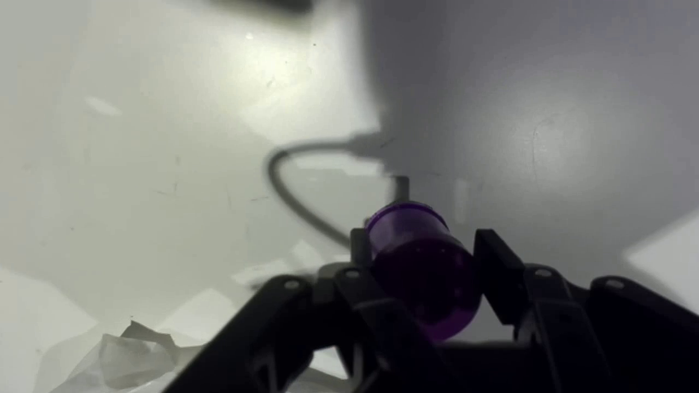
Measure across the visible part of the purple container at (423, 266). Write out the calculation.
Real size ≈ 6.3 cm
Edge pixels: (379, 210), (466, 325)
Apparent size = √((466 - 379)² + (325 - 210)²) = 144 px
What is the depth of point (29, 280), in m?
0.259
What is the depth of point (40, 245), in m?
0.253
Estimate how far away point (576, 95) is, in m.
0.220
